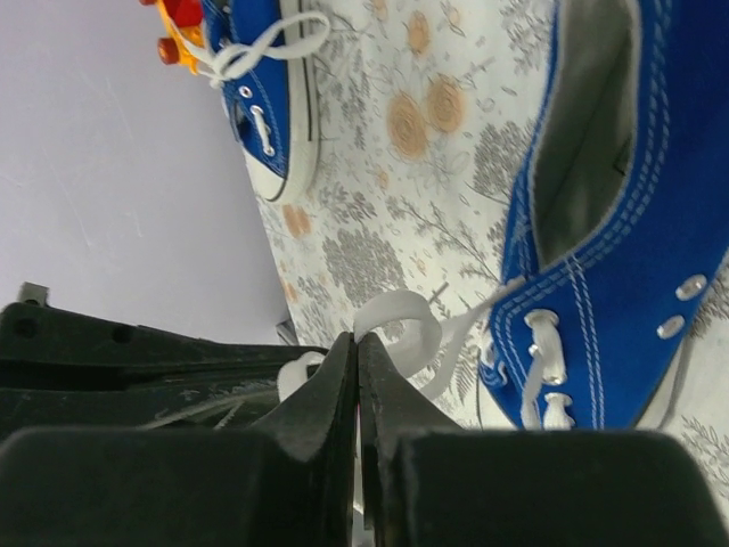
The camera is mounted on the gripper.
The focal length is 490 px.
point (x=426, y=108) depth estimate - 10.8 in
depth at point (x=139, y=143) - 25.7 in
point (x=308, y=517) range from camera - 2.0 in
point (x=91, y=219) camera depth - 25.6 in
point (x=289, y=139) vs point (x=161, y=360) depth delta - 8.3 in
